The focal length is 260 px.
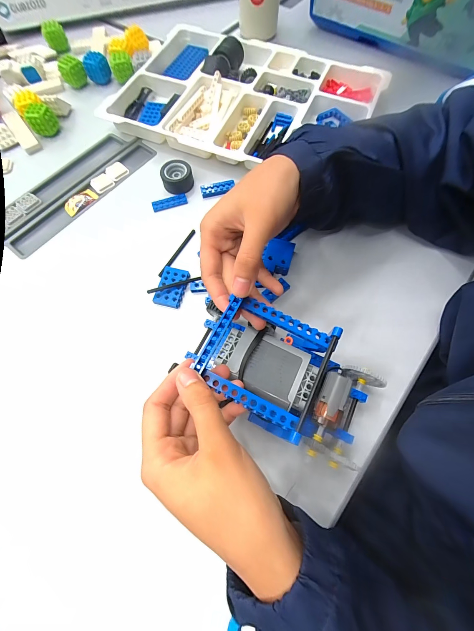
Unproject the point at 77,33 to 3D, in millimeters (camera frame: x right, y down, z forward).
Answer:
(-315, -557, 519)

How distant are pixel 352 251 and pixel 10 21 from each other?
0.792m

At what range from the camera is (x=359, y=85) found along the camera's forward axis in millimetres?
418

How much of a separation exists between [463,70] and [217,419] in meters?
0.638

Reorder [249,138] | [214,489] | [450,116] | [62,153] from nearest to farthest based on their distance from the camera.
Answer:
[214,489]
[450,116]
[249,138]
[62,153]

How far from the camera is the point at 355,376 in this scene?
25.3cm

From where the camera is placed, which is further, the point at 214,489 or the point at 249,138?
the point at 249,138

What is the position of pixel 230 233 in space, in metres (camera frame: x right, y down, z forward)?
(-0.006, -0.069, 0.222)

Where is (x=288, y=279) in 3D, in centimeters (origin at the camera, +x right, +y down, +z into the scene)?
(6.3, -4.4, 31.8)

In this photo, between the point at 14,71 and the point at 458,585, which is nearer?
the point at 458,585

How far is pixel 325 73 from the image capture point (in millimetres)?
411

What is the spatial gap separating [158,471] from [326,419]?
0.443 ft

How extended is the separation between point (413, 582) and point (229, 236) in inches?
12.24

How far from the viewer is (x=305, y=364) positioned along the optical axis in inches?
9.00

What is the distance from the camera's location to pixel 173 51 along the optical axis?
461mm

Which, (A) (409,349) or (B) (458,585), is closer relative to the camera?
(B) (458,585)

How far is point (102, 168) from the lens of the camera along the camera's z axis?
1.252ft

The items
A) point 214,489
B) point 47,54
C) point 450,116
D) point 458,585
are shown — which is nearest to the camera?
point 214,489

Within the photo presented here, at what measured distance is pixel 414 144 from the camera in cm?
26.6

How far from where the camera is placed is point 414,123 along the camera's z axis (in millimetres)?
268

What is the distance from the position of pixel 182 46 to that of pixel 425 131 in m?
0.457

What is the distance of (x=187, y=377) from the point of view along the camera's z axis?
180mm

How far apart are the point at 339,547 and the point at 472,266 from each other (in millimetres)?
342
